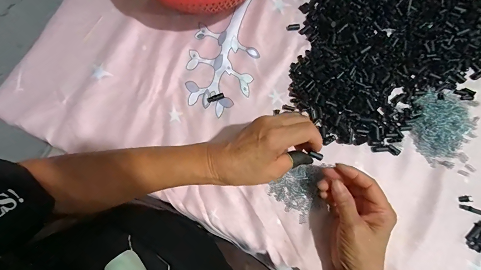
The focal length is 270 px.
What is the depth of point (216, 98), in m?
0.416
